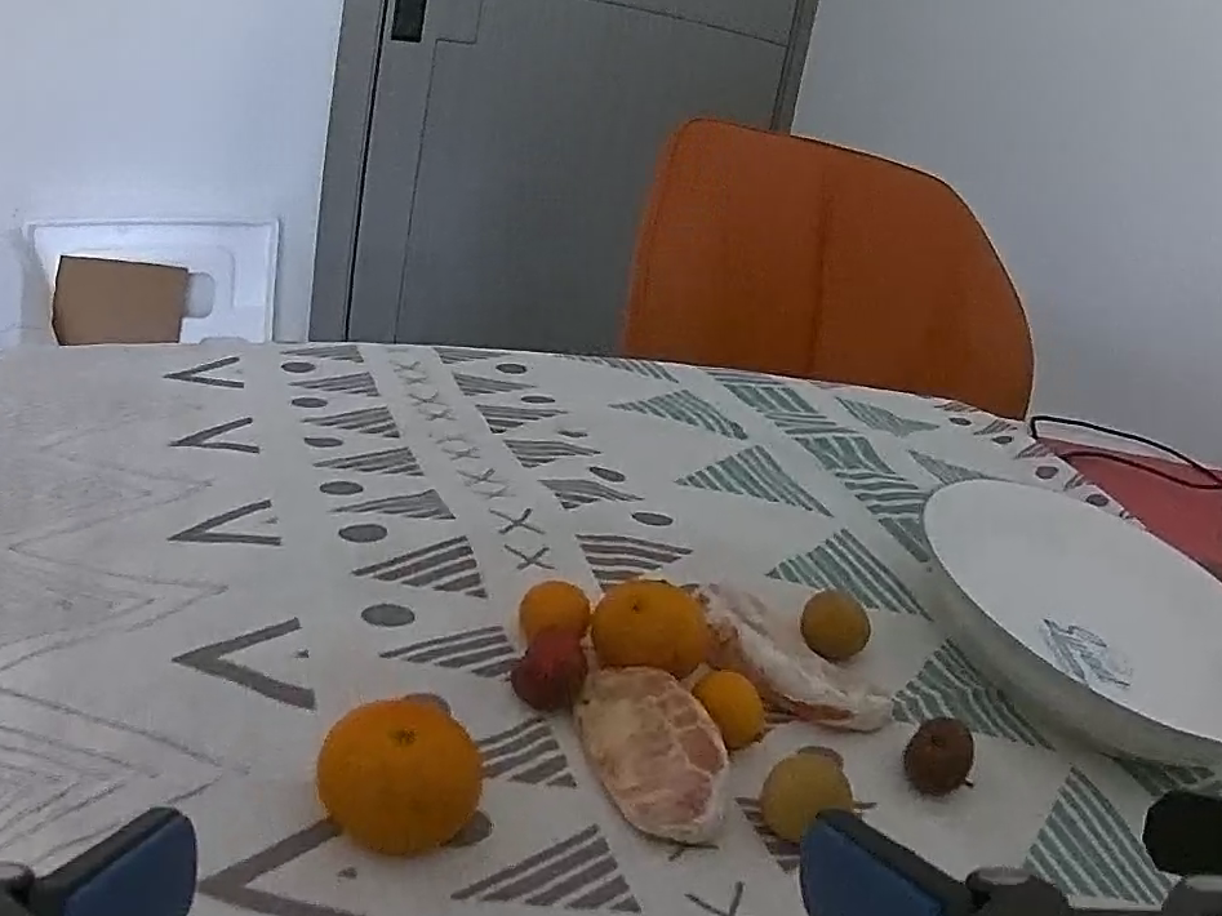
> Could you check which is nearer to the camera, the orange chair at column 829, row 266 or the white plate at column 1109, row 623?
the white plate
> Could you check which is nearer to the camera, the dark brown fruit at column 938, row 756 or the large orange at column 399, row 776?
the large orange
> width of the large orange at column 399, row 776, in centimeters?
4.4 centimeters
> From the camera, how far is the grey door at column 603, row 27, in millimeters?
1546 millimeters
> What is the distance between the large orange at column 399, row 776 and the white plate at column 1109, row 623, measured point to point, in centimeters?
37.1 centimeters
